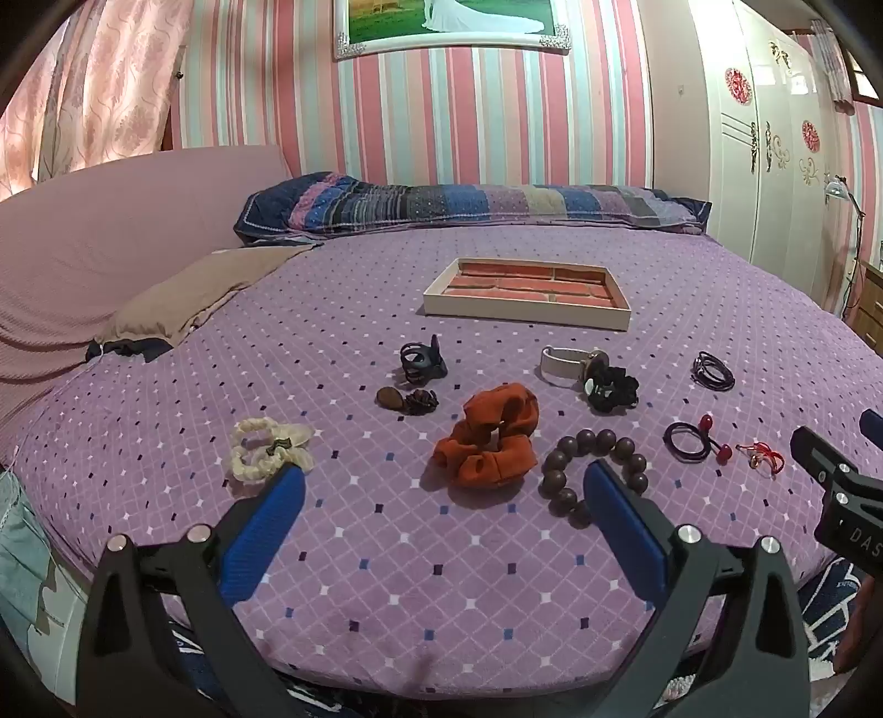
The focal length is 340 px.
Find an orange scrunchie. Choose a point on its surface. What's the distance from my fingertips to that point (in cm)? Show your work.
Where the fingertips would meet: at (441, 451), depth ≈ 13.1 cm
Orange scrunchie: at (507, 410), depth ≈ 26.3 cm
Forward = object depth − fingertip depth = 26.3 − 13.1 = 13.2 cm
Right of the fingertips ≈ 5.2 cm
Down from the fingertips ≈ 0.3 cm
Total distance = √(forward² + right² + down²) = √(13.2² + 5.2² + 0.3²) = 14.2 cm
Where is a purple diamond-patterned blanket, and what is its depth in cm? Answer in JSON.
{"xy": [409, 584], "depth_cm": 20.3}
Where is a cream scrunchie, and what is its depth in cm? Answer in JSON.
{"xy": [255, 472], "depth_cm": 25.1}
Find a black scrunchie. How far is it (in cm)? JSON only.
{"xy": [614, 390], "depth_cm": 33.1}
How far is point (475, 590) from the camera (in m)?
0.198
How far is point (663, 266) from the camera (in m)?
0.770
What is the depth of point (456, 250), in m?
0.921
